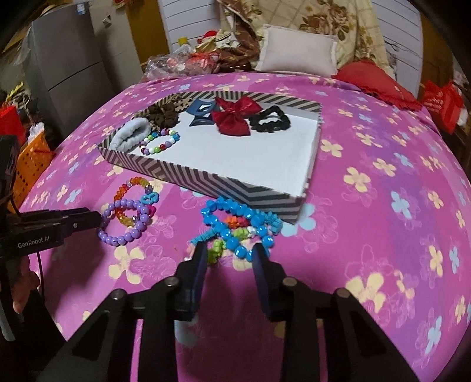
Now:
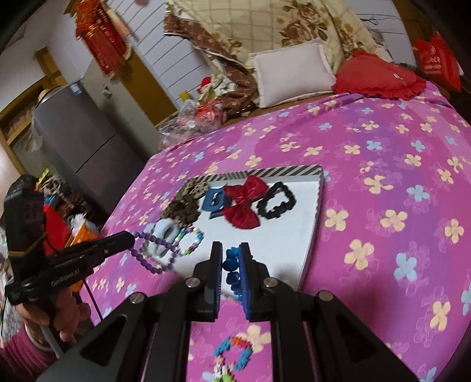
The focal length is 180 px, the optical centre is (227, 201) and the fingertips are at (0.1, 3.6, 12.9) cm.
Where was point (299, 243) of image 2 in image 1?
[295, 155]
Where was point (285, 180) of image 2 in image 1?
[282, 108]
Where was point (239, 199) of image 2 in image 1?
[231, 109]
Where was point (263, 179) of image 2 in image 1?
[258, 103]
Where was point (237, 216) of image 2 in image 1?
[226, 122]
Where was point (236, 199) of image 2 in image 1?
[227, 109]
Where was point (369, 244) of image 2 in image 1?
[365, 175]
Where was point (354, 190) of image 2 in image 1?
[347, 135]
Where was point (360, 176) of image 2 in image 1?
[352, 129]
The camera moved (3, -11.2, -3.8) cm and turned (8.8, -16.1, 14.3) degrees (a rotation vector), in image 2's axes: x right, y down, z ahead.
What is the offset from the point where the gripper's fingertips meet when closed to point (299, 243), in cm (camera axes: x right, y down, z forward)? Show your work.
In image 1: (295, 155)
Lens distortion: too large to triangulate
Depth ≈ 22.8 cm
Right of the camera ≈ 9.9 cm
Down from the camera ≈ 5.8 cm
Offset = (right, down, depth) - fingertips = (9.9, 5.8, 22.8) - (0.1, 3.6, 12.9) = (9.8, 2.2, 9.9) cm
Between the fingers? no
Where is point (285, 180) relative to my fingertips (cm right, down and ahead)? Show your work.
In image 1: (282, 108)
Lens distortion: too large to triangulate
Depth ≈ 31.6 cm
Right of the camera ≈ 10.7 cm
Down from the camera ≈ -3.8 cm
Offset = (right, down, depth) - fingertips = (10.7, -3.8, 31.6) - (0.1, 3.6, 12.9) = (10.6, -7.4, 18.7) cm
Between the fingers? no
